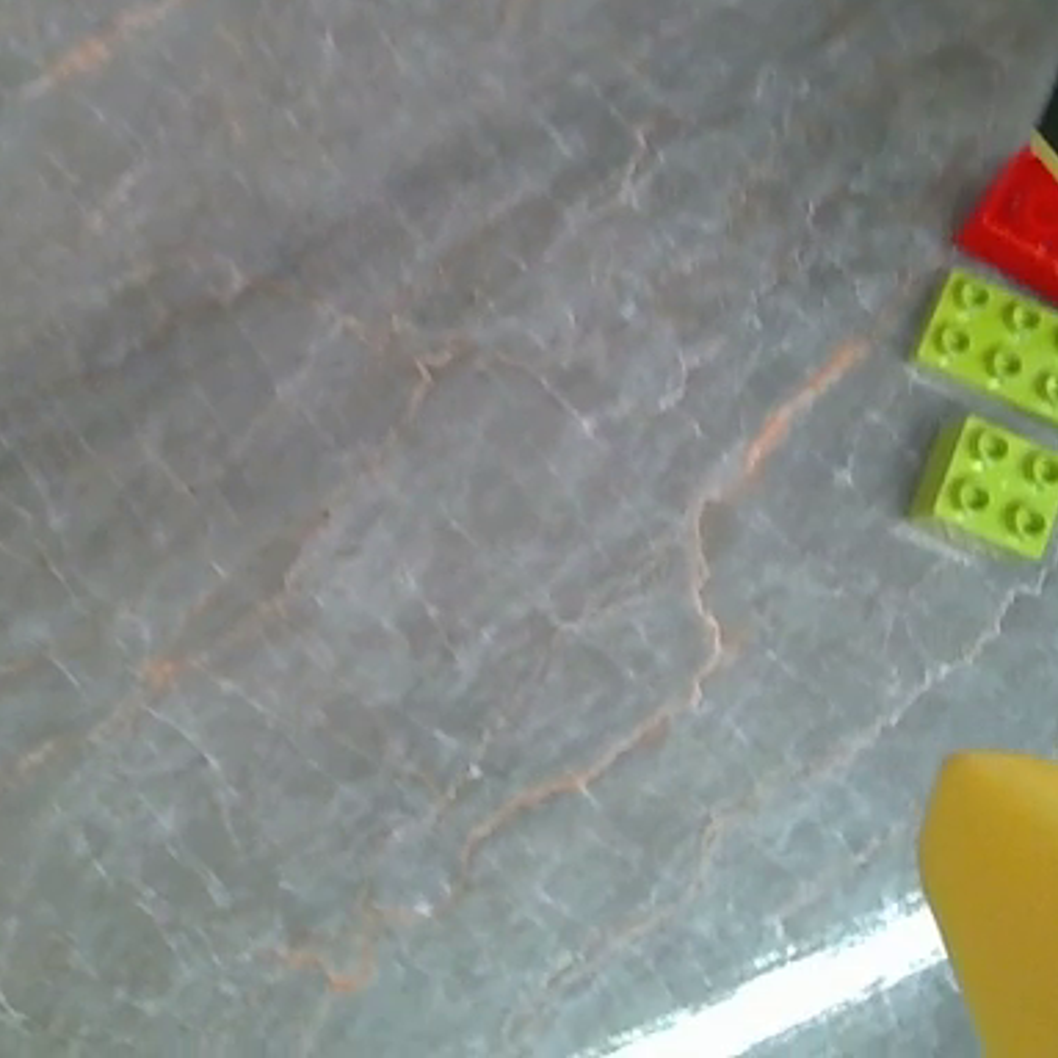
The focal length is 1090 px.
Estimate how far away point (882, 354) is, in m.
0.337
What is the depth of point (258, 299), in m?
0.352
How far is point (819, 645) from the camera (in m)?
0.318
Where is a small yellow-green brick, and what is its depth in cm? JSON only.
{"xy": [993, 490], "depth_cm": 30.7}
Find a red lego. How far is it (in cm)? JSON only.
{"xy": [1031, 230], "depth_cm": 32.3}
